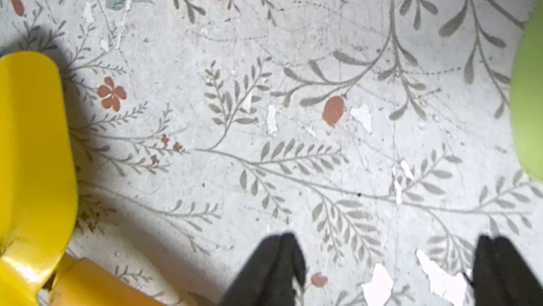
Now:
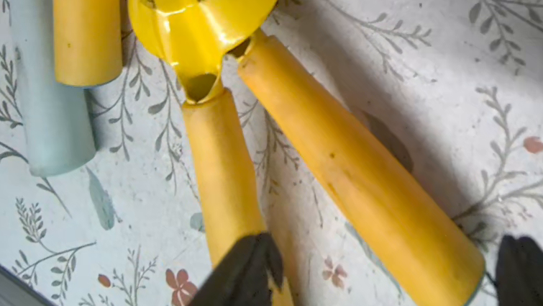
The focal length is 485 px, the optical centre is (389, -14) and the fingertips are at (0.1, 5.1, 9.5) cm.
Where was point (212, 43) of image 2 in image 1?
[25, 286]
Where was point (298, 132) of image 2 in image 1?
out of view
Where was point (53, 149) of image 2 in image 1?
out of view
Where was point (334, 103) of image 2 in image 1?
[146, 301]
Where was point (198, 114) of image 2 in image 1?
out of view
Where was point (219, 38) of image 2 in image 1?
[29, 279]
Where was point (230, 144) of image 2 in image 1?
out of view
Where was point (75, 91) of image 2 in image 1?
out of view
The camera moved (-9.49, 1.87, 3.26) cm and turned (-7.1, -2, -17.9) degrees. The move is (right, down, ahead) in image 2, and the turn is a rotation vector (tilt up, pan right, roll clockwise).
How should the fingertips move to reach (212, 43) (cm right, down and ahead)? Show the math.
Match in image 1: (25, 286)
Lens distortion: small
Corrected for the turn = (25, 286) rotated by (7.1, 2, 17.9) degrees = (8, 92)
Shift in x = 8 - 212 = -204 px
Pixels from centre = 8 - 389 = -381 px
Depth = (focal length · move right - pixels from centre · move ahead) / shift = (485 · (-9.49) - (-381) · 3.26) / (-204) = (-4602.65 - (-1242.06)) / (-204) = -3360.59 / (-204) = 16.5 cm
Right of the camera = (x - centre x) · depth / focal length = (212 - 389) · 16.5 / 485 = -6.0 cm
Down from the camera = (y - centre y) · depth / focal length = (43 - (-14)) · 16.5 / 485 = 1.9 cm
From the fingertips = (right, down, depth) - fingertips = (-6.0, 1.9, 16.5) - (0.1, 5.1, 9.5) = (-6.1, -3.2, 7.0) cm
Between the fingers? no
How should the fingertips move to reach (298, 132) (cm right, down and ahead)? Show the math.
Match in image 1: out of view, so can't triangulate
Estimated depth ≈ 15.9 cm
Right of the camera ≈ -3.0 cm
Down from the camera ≈ 4.5 cm
From the fingertips = (right, down, depth) - fingertips = (-3.0, 4.5, 15.9) - (0.1, 5.1, 9.5) = (-3.1, -0.6, 6.4) cm
Between the fingers? no
